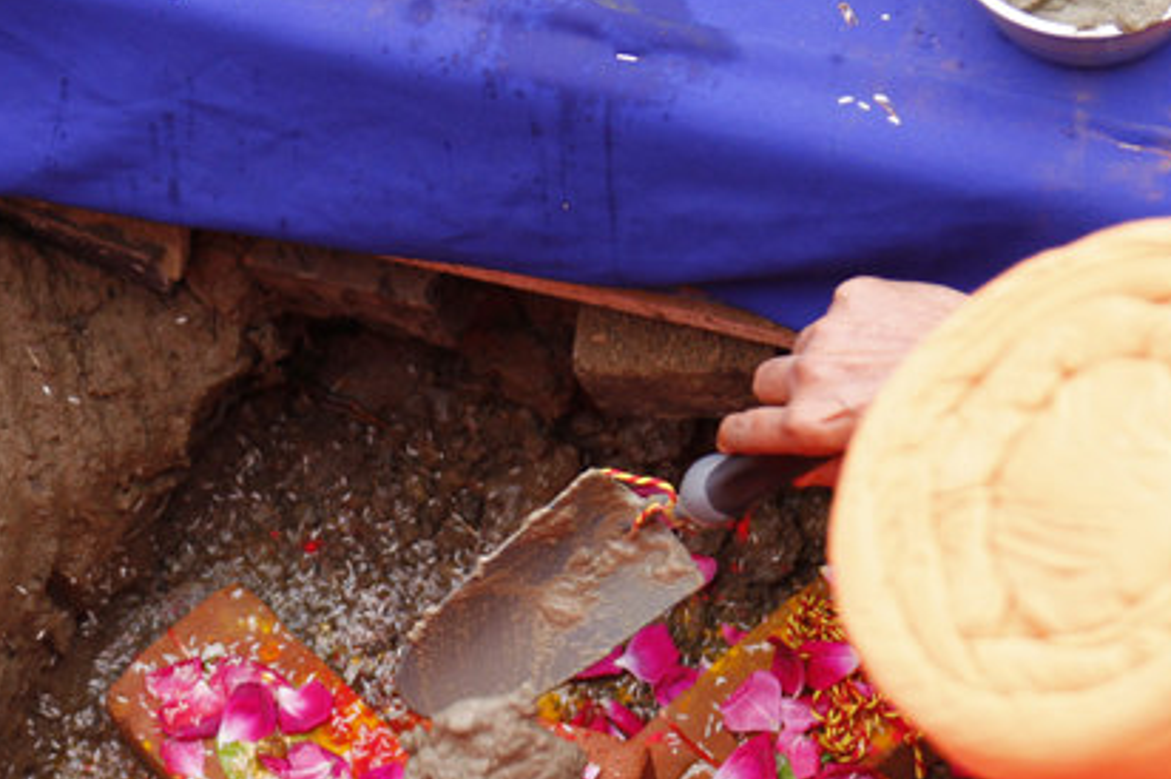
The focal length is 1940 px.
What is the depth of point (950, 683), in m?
0.453
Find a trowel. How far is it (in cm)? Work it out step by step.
Location: (552, 595)
Endpoints: (399, 697), (672, 513)
Apparent span = sqrt((672 - 399)^2 + (697 - 513)^2) = 329 px
True span ≈ 16.0 cm
Depth = focal length * true span / apparent span = 1940 * 16.0 / 329 = 94.3 cm
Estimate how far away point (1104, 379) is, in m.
0.453
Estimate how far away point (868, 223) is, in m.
0.878
